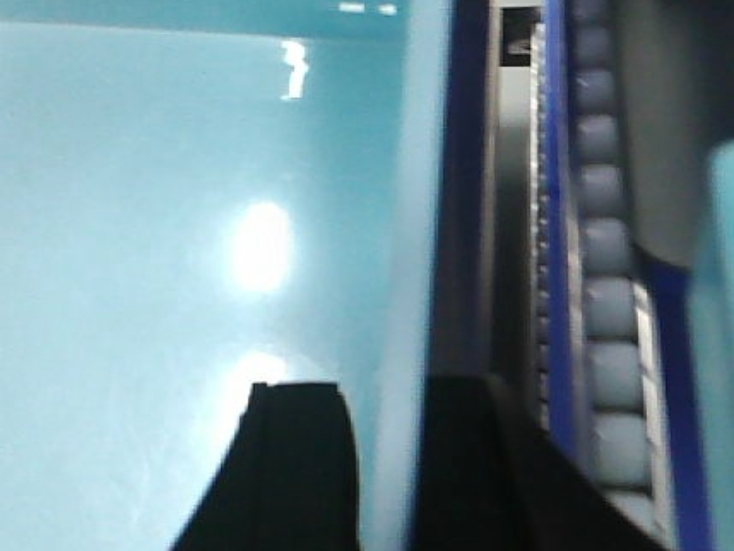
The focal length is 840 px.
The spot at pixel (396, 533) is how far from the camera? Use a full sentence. In this image, the depth of the spot at pixel (396, 533) is roughly 0.088 metres.
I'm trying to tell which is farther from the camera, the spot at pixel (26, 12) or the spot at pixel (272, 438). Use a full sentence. Out of the spot at pixel (26, 12) and the spot at pixel (272, 438), the one further from the camera is the spot at pixel (26, 12).
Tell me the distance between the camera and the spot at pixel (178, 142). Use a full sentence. The spot at pixel (178, 142) is at a depth of 0.224 metres.
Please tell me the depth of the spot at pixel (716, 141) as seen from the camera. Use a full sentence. The spot at pixel (716, 141) appears at a camera distance of 0.464 metres.
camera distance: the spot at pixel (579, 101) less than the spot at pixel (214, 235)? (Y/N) N.
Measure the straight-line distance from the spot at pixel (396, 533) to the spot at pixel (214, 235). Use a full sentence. The distance of the spot at pixel (396, 533) from the spot at pixel (214, 235) is about 0.145 metres.
